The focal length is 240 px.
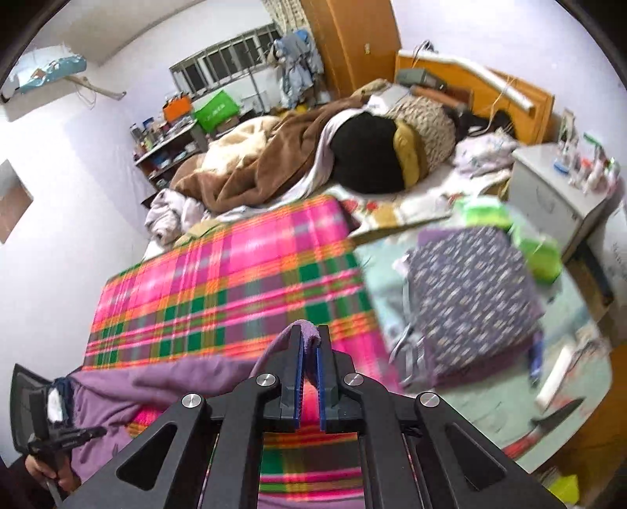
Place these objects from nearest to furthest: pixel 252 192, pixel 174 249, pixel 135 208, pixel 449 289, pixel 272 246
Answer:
pixel 449 289 < pixel 272 246 < pixel 174 249 < pixel 252 192 < pixel 135 208

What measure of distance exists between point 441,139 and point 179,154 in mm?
2472

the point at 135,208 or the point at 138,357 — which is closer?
the point at 138,357

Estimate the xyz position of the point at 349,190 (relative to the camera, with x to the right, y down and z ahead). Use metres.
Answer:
(0.156, -0.324, 0.969)

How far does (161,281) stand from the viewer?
0.48 m

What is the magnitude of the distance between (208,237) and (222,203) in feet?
1.73

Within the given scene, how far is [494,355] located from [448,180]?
832 mm

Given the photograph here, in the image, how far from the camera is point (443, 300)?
34.5 cm

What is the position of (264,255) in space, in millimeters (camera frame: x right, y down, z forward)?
(-87, -23, 431)

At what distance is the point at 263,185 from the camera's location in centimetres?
98.5

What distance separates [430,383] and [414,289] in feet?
0.59

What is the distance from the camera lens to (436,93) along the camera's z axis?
1042 mm

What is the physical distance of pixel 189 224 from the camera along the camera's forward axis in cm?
98.5

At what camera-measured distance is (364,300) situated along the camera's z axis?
323 mm

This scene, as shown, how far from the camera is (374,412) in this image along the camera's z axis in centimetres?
6.2

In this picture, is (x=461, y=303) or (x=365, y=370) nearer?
(x=365, y=370)

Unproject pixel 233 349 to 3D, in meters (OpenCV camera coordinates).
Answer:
(-0.117, 0.120, 0.330)

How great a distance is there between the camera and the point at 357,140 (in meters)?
0.78

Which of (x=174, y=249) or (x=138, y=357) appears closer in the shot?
(x=138, y=357)

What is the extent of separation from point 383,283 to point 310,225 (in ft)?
0.60

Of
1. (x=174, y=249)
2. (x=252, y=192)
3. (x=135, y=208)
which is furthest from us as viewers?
(x=135, y=208)

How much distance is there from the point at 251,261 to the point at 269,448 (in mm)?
312

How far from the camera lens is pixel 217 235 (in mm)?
513
